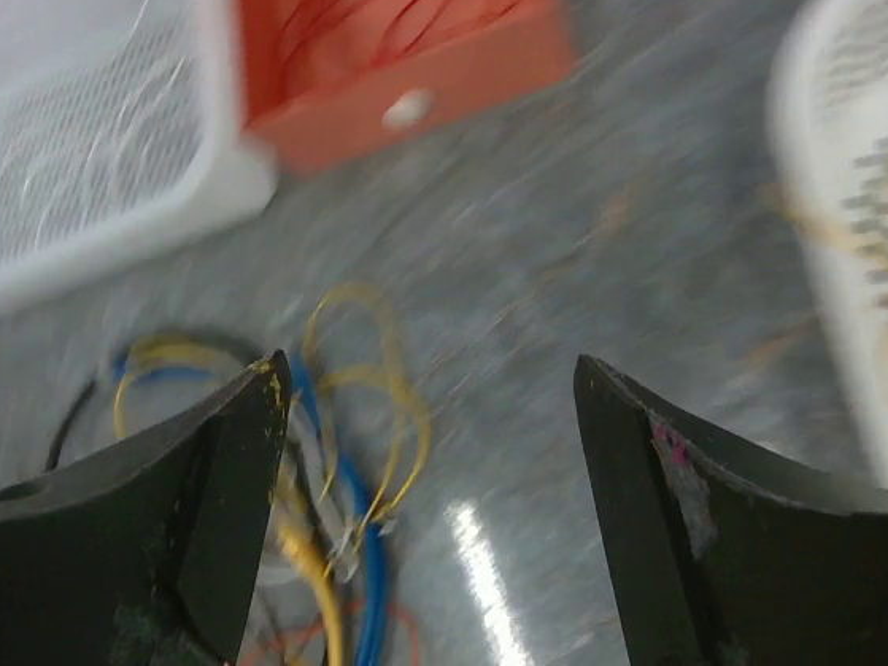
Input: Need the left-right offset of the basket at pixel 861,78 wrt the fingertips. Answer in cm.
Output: 18.2 centimeters right, approximately.
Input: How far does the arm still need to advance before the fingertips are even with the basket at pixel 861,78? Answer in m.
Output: Looks like 0.154 meters.
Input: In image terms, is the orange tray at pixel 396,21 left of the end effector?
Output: yes
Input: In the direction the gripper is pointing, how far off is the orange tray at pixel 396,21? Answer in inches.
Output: 12.1 inches.
